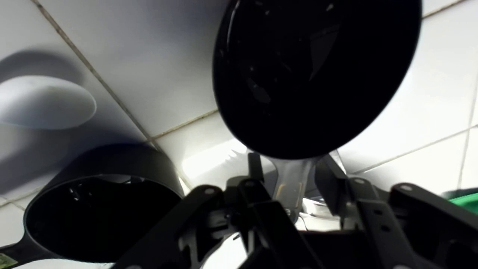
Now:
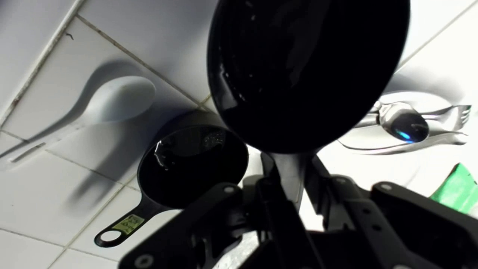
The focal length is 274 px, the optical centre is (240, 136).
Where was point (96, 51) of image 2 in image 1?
[26, 30]
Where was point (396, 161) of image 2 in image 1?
hidden
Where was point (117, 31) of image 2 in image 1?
[68, 17]
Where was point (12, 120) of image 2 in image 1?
out of view
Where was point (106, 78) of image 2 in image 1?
[30, 70]
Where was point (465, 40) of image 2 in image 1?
[437, 163]
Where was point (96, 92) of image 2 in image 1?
[9, 81]
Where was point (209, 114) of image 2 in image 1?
[157, 156]
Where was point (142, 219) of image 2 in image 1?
[15, 262]
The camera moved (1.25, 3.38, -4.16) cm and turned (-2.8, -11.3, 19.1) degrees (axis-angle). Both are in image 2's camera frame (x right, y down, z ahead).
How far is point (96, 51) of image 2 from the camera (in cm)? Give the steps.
Match in image 1: (26, 30)
Lens distortion: small
With the camera's turn undone = (26, 30) rotated by (2.8, 11.3, -19.1) degrees = (78, 89)
Parallax in y = 89 - 51 = 38 px
Pixels from centre = 89 - 136 = -47 px
Depth = (focal length · move down - pixels from centre · move ahead) / parallax = (274 · 3.38 - (-47) · (-4.16)) / 38 = (926.12 - 195.52) / 38 = 730.6 / 38 = 19.2 cm
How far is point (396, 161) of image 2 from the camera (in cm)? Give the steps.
Match in image 1: hidden, so can't triangulate
Depth by eye ≈ 31.5 cm
